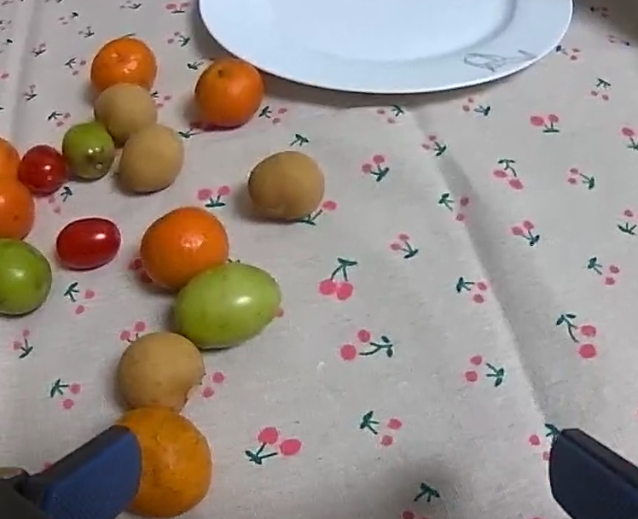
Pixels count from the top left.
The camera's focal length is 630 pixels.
At which pixel can you see any fruits, and how far away, in millimeters?
column 186, row 248, 218 mm
